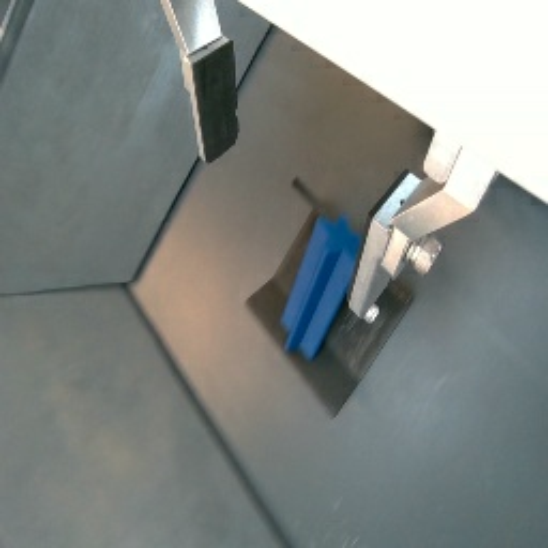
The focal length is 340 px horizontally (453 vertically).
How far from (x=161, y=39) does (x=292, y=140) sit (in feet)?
0.551

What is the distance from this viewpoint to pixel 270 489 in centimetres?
35.5

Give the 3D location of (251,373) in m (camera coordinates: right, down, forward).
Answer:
(-0.018, 0.083, 0.373)

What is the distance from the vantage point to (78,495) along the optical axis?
33.0cm

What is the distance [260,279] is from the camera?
37.6 cm

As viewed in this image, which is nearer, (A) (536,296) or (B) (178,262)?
(A) (536,296)

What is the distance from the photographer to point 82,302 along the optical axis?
434 mm

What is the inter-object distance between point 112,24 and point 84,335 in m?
0.272

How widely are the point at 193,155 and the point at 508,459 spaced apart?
0.392 metres

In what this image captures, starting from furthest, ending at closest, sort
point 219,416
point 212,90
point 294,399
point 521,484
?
point 219,416 > point 294,399 > point 521,484 > point 212,90

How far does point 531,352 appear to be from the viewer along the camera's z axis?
0.892 ft

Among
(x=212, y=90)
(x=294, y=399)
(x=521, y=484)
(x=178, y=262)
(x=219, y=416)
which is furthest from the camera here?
(x=178, y=262)

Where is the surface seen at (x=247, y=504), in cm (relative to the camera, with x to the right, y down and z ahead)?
(-2.2, 18.2, 35.0)

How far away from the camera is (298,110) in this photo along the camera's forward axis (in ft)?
1.213

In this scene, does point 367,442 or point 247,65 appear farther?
point 247,65

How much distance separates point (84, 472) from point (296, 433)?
22.1 cm

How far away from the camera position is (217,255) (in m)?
0.401

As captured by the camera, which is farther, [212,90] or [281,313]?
[281,313]

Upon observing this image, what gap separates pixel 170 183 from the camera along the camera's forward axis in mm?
417

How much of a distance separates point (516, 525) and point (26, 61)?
57.2 cm

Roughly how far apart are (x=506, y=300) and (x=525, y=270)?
0.024 m

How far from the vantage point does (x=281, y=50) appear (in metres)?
0.383

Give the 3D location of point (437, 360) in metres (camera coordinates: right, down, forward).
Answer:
(0.153, 0.059, 0.299)
